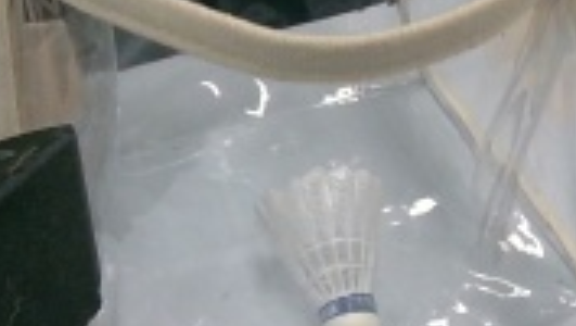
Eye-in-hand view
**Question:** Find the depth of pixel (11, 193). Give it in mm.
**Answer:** Approx. 77 mm.

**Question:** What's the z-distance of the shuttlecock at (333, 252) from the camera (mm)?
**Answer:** Approx. 322 mm.

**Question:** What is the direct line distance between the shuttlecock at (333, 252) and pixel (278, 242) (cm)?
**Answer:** Approx. 5.5 cm.

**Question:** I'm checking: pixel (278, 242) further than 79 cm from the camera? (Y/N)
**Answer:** N.

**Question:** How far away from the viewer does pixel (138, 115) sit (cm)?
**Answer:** Approx. 46.5 cm.

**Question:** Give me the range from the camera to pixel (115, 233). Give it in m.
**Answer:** Approx. 0.401 m.

